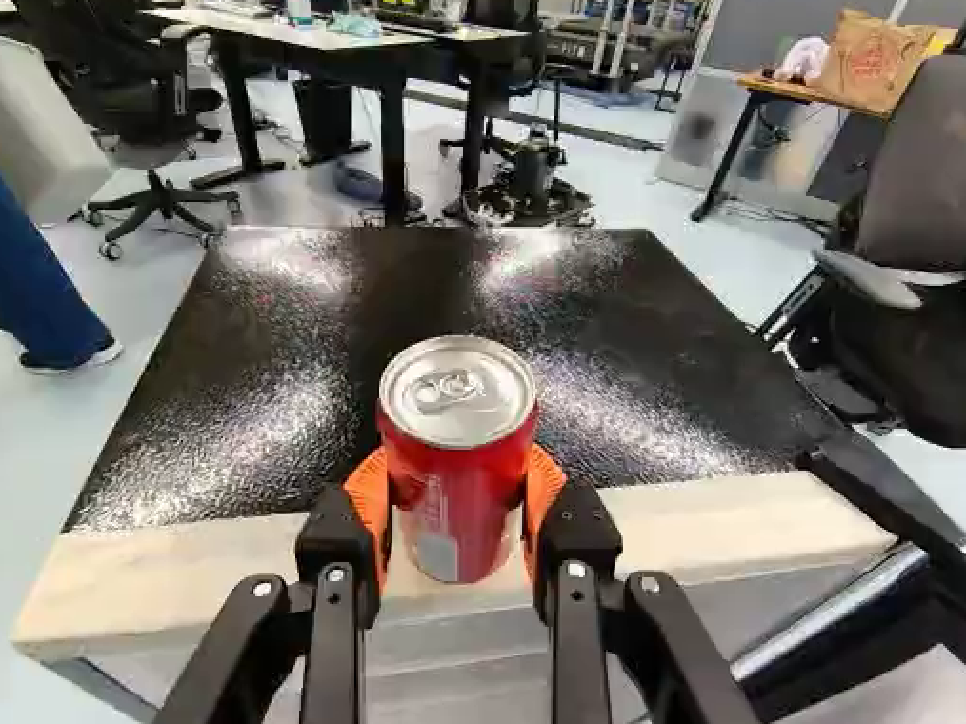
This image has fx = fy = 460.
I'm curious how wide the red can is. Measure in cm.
About 4.9 cm across.

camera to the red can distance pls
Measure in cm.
Looks like 15.6 cm.

